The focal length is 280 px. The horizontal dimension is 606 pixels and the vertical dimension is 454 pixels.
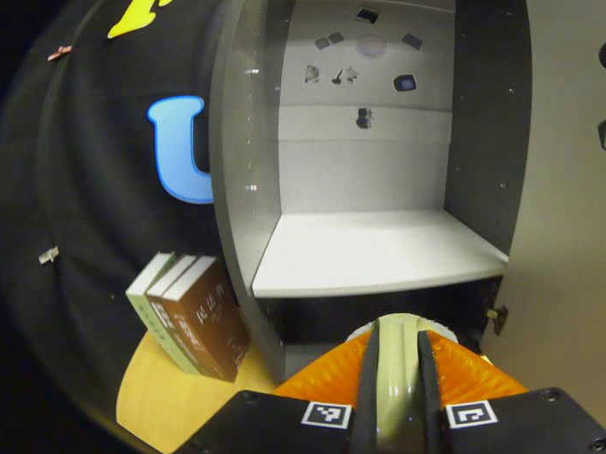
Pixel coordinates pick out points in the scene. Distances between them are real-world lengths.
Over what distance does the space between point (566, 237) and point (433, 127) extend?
1.271ft

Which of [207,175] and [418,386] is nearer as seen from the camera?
[418,386]

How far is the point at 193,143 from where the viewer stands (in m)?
0.633

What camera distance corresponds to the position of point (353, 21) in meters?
0.417

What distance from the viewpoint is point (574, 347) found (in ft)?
0.531

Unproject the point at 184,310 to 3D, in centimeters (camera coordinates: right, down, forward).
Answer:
(-20.1, 14.9, 40.4)

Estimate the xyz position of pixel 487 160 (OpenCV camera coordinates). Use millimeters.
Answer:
(287, -120, 353)

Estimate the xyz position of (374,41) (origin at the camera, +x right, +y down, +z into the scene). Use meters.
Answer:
(0.110, -0.426, 0.430)

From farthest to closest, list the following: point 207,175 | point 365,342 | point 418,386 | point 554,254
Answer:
point 207,175 → point 554,254 → point 365,342 → point 418,386

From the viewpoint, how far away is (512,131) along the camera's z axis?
0.901 ft

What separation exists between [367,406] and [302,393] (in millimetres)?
24

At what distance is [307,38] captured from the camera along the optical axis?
1.452 feet

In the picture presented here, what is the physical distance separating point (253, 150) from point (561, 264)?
408mm

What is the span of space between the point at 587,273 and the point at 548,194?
0.370 feet

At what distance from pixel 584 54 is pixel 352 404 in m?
0.355

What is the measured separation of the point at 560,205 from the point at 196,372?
706 mm

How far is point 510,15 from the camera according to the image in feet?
0.652

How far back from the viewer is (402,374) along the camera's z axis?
9.2cm

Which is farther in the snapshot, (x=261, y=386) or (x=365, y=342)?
(x=261, y=386)

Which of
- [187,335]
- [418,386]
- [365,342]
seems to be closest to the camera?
[418,386]

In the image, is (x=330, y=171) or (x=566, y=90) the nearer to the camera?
(x=566, y=90)

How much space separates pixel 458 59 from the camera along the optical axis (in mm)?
397

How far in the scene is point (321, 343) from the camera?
442mm
